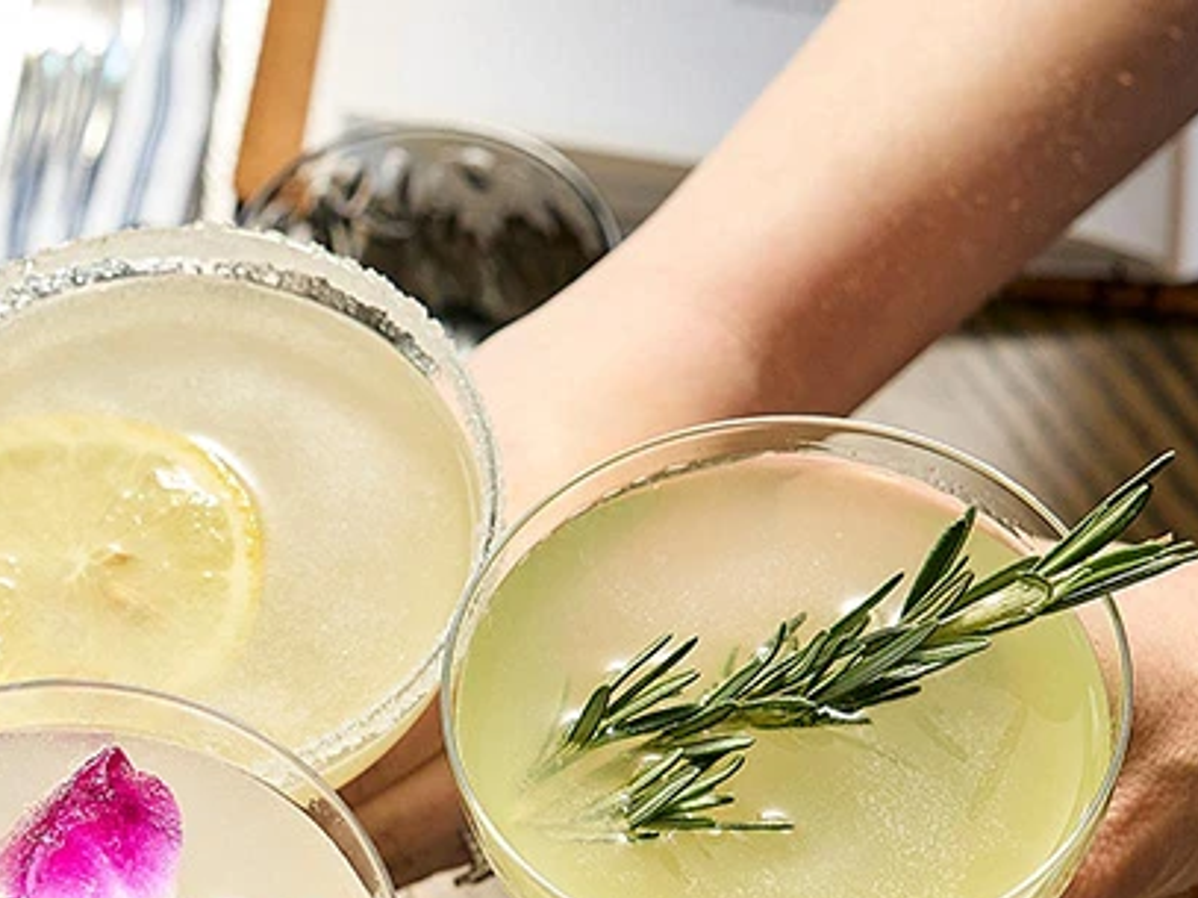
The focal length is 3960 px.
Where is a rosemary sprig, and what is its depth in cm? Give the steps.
Location: (843, 660)
Endpoints: (548, 766), (1190, 543)
Apparent span = √((1190 - 548)² + (766 - 543)²) = 680 px
Physical span ≈ 8.9 cm
Distance = focal length × physical span / apparent span = 3960 × 8.9 / 680 = 51.8 cm
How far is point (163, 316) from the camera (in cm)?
59.6
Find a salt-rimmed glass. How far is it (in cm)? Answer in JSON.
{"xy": [239, 266], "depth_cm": 59.0}
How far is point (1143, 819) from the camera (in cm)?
55.8
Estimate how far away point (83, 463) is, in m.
0.581
